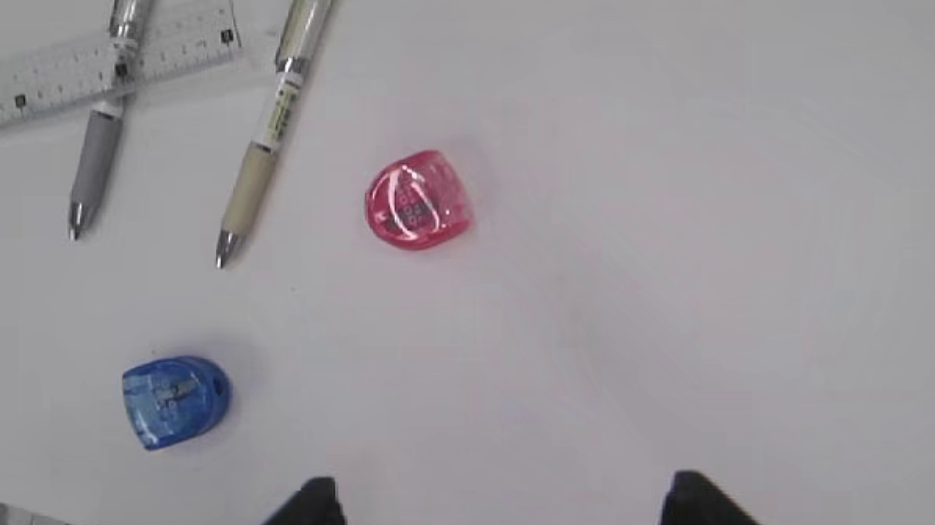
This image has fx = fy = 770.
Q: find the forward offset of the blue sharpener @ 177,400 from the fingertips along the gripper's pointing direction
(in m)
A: Approx. 0.189 m.
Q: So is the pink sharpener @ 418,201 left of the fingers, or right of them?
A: Left.
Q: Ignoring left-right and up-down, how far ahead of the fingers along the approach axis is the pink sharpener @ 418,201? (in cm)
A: Approx. 21.3 cm.
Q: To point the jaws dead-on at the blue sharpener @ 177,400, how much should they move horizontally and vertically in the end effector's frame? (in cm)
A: Left 13.1 cm, down 8.7 cm.
